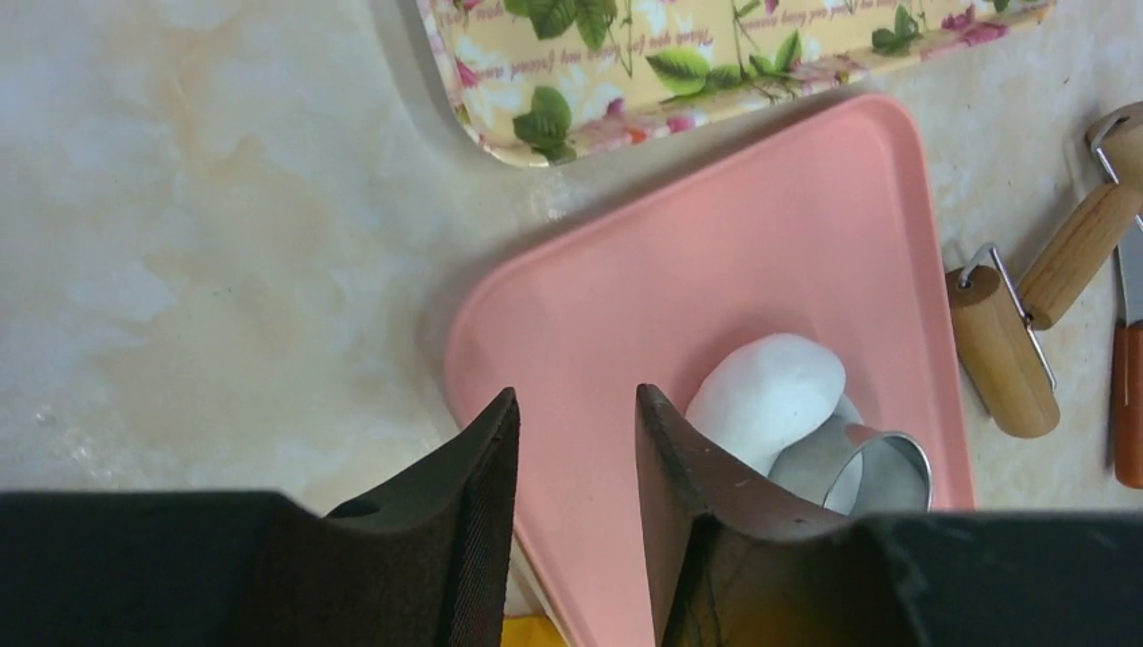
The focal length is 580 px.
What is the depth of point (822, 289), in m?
0.249
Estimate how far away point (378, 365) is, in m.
0.175
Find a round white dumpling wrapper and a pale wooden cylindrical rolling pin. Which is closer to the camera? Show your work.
Round white dumpling wrapper: at (767, 396), depth: about 20.2 cm
Pale wooden cylindrical rolling pin: at (994, 344), depth: about 27.4 cm
Depths: 20.2 < 27.4
Closer to the camera: round white dumpling wrapper
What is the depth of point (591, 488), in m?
0.214
